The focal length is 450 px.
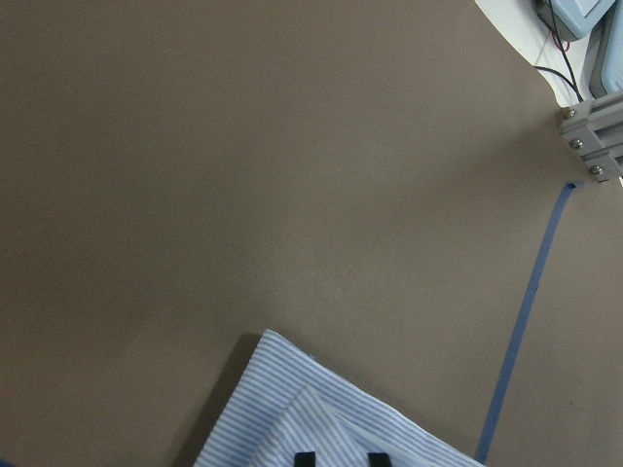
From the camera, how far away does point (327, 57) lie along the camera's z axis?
0.270 m

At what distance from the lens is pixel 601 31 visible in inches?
26.71

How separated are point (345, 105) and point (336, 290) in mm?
111

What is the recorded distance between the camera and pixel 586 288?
1.199 ft

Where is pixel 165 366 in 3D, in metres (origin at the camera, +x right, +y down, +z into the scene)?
(-0.063, 0.056, 0.194)

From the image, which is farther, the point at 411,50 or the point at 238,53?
the point at 411,50

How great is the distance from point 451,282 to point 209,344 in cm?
15.9

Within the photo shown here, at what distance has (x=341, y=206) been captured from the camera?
10.08 inches

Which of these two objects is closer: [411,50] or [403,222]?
[403,222]

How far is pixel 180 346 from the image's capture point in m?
0.199

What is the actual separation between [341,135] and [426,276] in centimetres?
10.0

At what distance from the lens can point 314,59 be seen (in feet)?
0.870

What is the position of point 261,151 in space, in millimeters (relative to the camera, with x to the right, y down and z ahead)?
(-26, -44, 237)

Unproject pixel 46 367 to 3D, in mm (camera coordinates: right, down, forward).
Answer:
(-102, 50, 172)

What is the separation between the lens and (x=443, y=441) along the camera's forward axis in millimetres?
249

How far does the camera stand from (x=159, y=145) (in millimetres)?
210

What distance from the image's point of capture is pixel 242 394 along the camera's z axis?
0.204 m

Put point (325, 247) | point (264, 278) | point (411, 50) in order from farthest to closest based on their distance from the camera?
point (411, 50), point (325, 247), point (264, 278)

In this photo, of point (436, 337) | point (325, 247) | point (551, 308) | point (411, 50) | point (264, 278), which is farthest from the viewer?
point (551, 308)

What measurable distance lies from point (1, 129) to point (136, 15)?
83mm

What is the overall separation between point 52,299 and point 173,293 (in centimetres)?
4.7

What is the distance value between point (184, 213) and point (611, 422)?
0.360 m
